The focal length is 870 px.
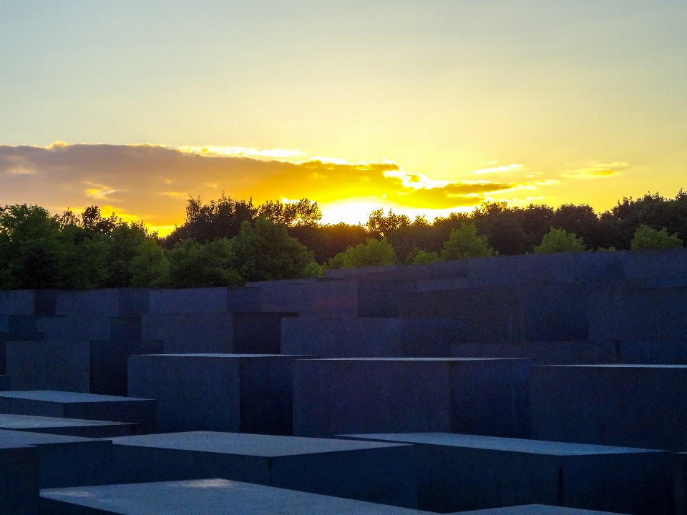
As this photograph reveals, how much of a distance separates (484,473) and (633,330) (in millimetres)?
6825

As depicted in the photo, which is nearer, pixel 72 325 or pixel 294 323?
pixel 294 323

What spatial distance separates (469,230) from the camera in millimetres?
50688

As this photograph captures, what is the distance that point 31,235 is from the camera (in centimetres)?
3978

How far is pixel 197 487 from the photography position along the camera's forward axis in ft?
16.3

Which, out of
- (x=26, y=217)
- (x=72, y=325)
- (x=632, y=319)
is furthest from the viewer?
(x=26, y=217)

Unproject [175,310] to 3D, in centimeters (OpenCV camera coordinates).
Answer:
(-471, 148, 2447)

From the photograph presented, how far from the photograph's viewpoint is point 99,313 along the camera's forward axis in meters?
27.0

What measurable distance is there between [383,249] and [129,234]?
15.9 metres

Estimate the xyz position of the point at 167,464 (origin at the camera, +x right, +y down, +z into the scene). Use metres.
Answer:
(-1.35, 1.59, 6.68)

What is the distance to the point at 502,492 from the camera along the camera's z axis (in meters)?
6.95

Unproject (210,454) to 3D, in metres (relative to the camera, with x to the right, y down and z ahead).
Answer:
(-0.97, 1.43, 6.34)

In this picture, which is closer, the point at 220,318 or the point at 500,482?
the point at 500,482

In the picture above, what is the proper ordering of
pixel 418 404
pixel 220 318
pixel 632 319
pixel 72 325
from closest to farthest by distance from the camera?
pixel 418 404, pixel 632 319, pixel 220 318, pixel 72 325

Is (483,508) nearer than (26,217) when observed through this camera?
Yes

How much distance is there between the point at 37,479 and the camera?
15.5ft

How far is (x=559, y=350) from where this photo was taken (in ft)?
39.5

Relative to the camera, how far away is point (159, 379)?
1348 centimetres

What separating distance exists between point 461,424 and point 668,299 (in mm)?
4774

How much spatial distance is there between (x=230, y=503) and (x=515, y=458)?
10.4 feet

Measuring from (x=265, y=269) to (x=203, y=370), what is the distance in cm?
3371

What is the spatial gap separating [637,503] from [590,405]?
73.2 inches

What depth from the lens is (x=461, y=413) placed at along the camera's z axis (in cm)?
979
